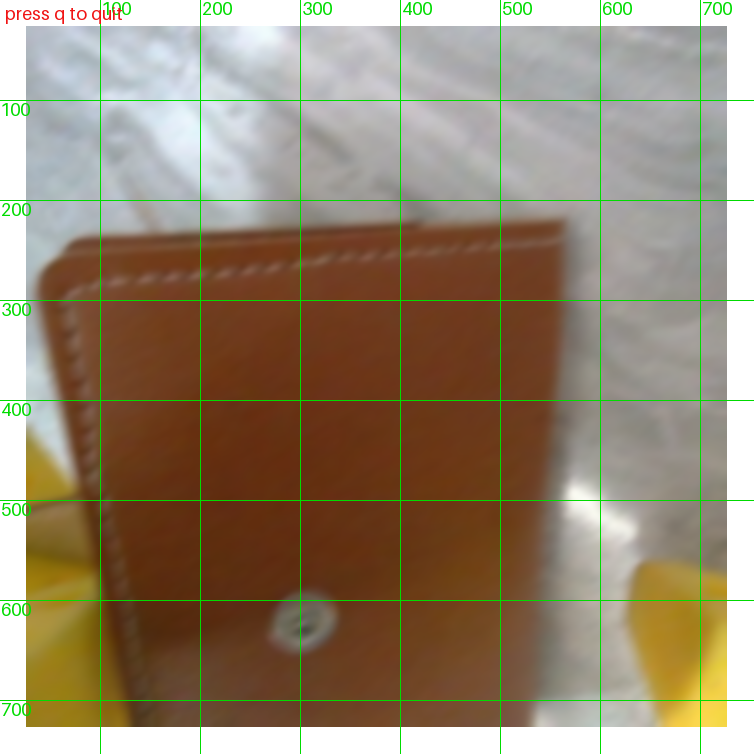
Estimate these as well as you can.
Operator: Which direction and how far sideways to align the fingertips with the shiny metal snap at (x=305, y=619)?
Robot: left by 13 millimetres
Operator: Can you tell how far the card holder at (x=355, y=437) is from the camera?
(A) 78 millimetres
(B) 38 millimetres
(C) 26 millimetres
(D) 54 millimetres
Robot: A
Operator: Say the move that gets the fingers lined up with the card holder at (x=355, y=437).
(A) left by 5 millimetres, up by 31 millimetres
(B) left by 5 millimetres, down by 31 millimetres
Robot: A
